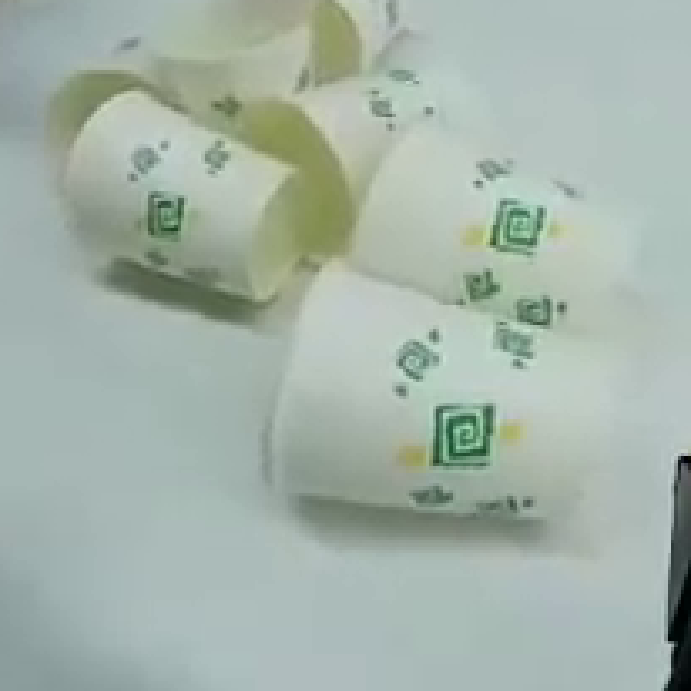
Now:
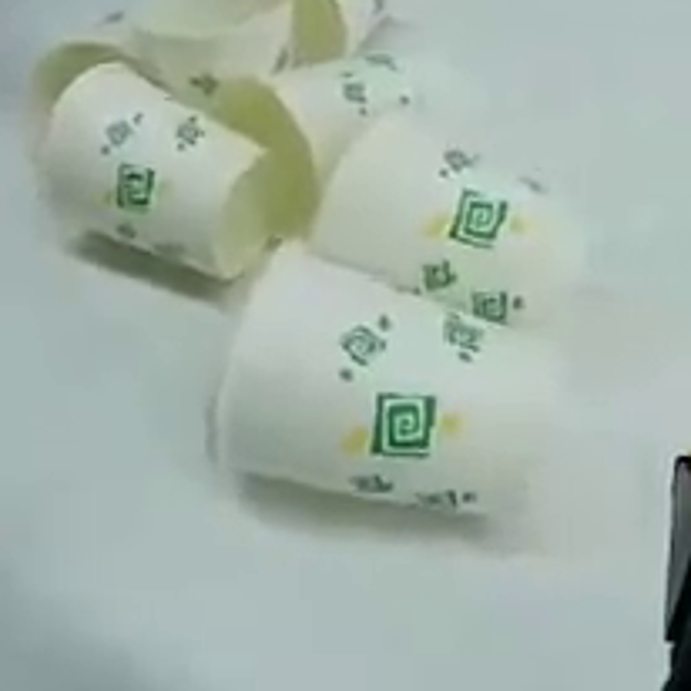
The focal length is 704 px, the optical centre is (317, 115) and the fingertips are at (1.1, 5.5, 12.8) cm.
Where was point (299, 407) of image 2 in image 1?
[352, 426]
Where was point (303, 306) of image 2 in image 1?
[351, 325]
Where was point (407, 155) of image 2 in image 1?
[439, 168]
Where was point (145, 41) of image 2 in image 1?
[164, 67]
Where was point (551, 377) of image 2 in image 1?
[605, 381]
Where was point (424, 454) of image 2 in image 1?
[484, 463]
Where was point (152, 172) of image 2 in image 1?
[182, 198]
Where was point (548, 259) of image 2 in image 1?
[587, 263]
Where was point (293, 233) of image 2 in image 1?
[331, 251]
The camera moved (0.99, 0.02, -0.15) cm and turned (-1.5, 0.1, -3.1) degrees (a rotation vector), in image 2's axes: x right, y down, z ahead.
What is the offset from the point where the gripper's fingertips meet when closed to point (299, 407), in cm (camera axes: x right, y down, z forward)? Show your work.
Match in image 1: (352, 426)
Lens distortion: too large to triangulate
Depth ≈ 16.8 cm
Right of the camera ≈ -0.5 cm
Down from the camera ≈ 7.4 cm
From the fingertips = (right, down, depth) − fingertips = (-0.5, 7.4, 16.8) − (1.1, 5.5, 12.8) = (-1.6, 1.9, 4.0) cm
Is that point where the fingertips would close? no
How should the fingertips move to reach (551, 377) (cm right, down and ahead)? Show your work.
Match in image 1: (605, 381)
Lens distortion: too large to triangulate
Depth ≈ 17.0 cm
Right of the camera ≈ 6.2 cm
Down from the camera ≈ 6.9 cm
From the fingertips = (right, down, depth) − fingertips = (6.2, 6.9, 17.0) − (1.1, 5.5, 12.8) = (5.1, 1.4, 4.2) cm
Is that point where the fingertips would close? no
